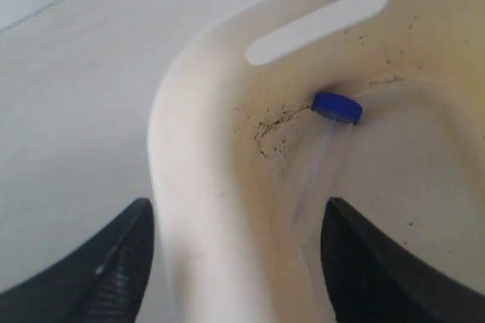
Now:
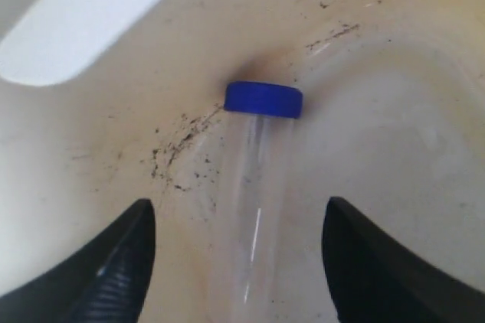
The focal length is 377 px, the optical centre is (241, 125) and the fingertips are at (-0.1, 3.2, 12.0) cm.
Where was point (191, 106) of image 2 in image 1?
[289, 101]
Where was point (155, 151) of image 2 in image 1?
[261, 123]
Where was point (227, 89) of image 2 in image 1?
[316, 95]
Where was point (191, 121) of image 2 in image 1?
[283, 112]
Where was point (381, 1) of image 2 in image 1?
[420, 68]
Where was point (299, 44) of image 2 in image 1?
[365, 81]
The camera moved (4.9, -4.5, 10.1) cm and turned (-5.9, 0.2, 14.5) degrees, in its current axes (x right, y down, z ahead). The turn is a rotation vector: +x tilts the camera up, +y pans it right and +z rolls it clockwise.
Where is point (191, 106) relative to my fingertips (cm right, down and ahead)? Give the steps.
Match in image 1: (289, 101)
Lens distortion: small
Corrected for the turn = (289, 101) rotated by (5.9, -0.2, -14.5) degrees = (276, 51)
Shift in x = 276 - 191 = 85 px
Pixels from centre = 276 - 241 = 35 px
Depth = (focal length · move right - pixels from centre · move ahead) / shift = (377 · 4.9 - 35 · 10.1) / 85 = (1847.3 - 353.5) / 85 = 1493.8 / 85 = 17.6 cm
Right of the camera = (x - centre x) · depth / focal length = (191 - 241) · 17.6 / 377 = -2.3 cm
Down from the camera = (y - centre y) · depth / focal length = (106 - 125) · 17.6 / 377 = -0.9 cm
Offset = (right, down, depth) - fingertips = (-2.3, -0.9, 17.6) - (-0.1, 3.2, 12.0) = (-2.2, -4.1, 5.6) cm
Between the fingers? no
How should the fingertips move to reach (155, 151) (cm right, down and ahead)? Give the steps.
Match in image 1: (261, 123)
Lens distortion: small
Corrected for the turn = (261, 123) rotated by (5.9, -0.2, -14.5) degrees = (254, 80)
Shift in x = 254 - 155 = 99 px
Pixels from centre = 254 - 241 = 13 px
Depth = (focal length · move right - pixels from centre · move ahead) / shift = (377 · 4.9 - 13 · 10.1) / 99 = (1847.3 - 131.3) / 99 = 1716 / 99 = 17.3 cm
Right of the camera = (x - centre x) · depth / focal length = (155 - 241) · 17.3 / 377 = -3.9 cm
Down from the camera = (y - centre y) · depth / focal length = (151 - 125) · 17.3 / 377 = 1.2 cm
Offset = (right, down, depth) - fingertips = (-3.9, 1.2, 17.3) - (-0.1, 3.2, 12.0) = (-3.8, -2.0, 5.3) cm
Between the fingers? no
